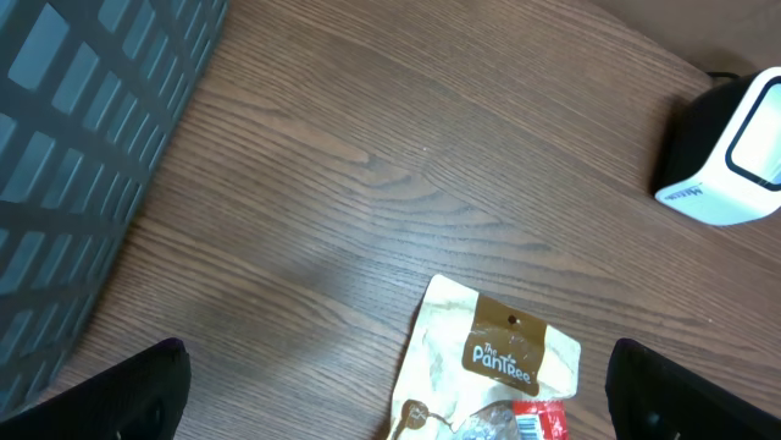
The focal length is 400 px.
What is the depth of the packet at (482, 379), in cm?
32.4
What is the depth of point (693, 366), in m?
0.388
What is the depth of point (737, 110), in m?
0.331
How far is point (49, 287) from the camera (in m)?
0.205
